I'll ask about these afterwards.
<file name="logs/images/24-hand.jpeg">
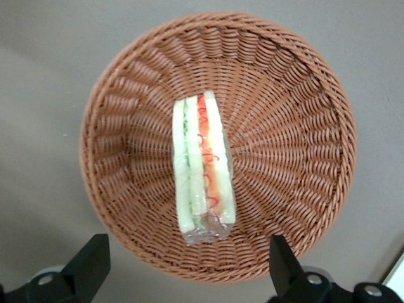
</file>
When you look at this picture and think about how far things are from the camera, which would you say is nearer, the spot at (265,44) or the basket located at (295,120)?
The spot at (265,44).
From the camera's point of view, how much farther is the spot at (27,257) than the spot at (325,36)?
Approximately 6.1 centimeters.
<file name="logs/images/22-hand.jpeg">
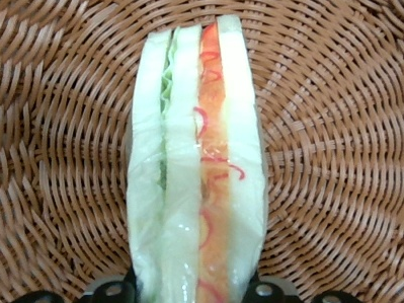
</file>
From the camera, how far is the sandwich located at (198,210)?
Approximately 13.3 centimeters.
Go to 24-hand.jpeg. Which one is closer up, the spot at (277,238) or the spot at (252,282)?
The spot at (277,238).
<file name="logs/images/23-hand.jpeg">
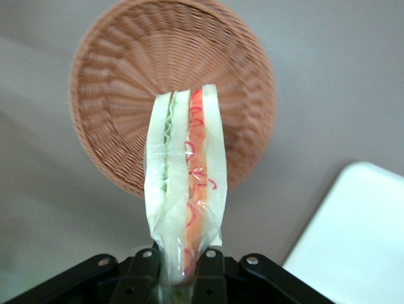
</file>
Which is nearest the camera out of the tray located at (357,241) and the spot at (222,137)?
The spot at (222,137).
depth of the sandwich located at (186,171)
Approximately 14.4 centimeters.
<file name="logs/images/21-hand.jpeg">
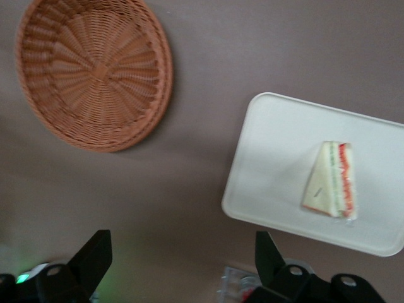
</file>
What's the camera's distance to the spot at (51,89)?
Approximately 48.3 centimeters.
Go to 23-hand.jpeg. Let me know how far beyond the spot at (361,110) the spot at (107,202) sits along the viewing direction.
Approximately 9.2 centimeters.
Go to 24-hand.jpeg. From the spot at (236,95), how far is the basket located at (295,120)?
Approximately 7.6 centimeters.
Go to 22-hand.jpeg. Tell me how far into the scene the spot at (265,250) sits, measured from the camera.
Approximately 22.4 centimeters.
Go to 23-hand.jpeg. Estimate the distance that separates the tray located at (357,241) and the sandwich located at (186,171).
Approximately 42.0 centimeters.
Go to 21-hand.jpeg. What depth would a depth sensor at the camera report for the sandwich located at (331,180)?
Approximately 41.8 centimeters.
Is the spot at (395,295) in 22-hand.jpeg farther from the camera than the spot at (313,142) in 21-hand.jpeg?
No.
